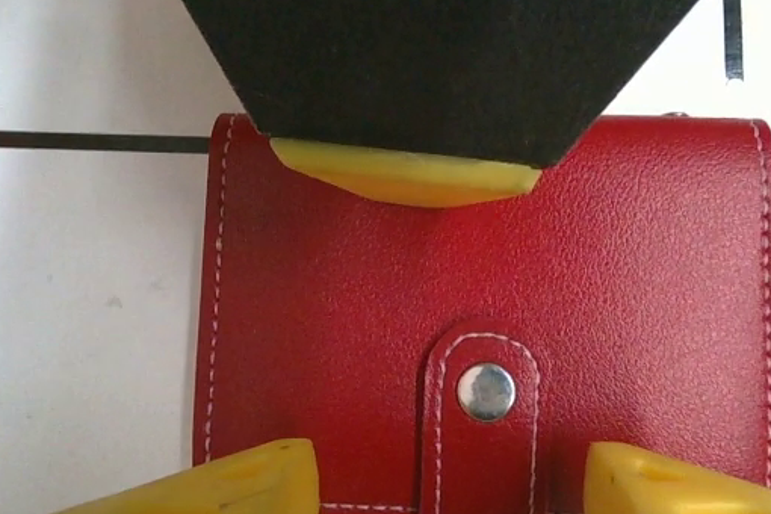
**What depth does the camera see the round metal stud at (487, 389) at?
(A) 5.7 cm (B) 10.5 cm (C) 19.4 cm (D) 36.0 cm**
B

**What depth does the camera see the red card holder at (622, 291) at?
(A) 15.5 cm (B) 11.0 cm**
B

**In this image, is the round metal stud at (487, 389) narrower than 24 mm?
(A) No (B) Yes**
B

